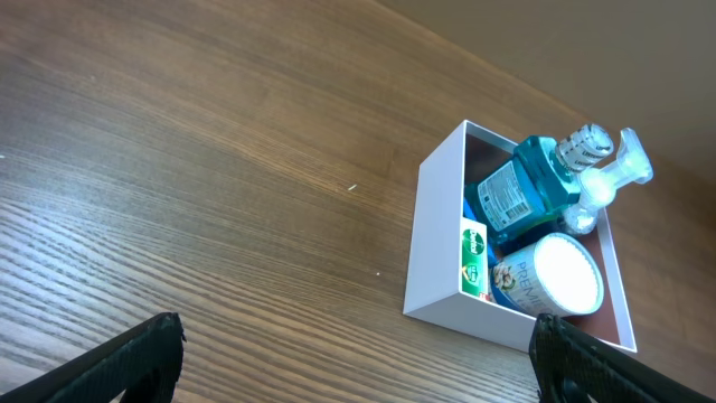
gripper has to go right for the teal bottle at (520, 197)? True or false?
True
How much further along its pointing direction must the tool tip go to reach the level of the teal bottle at (520, 197) (inches)?
Approximately 9.9 inches
